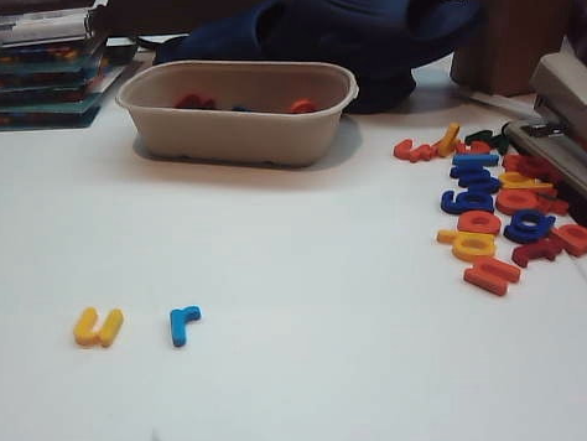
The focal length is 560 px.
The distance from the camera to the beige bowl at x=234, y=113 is 40.7 cm.
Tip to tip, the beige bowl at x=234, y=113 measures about 16.4 cm.
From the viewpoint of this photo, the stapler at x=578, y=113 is 37.5 cm away.
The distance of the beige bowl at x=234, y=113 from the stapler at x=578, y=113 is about 23.1 cm.
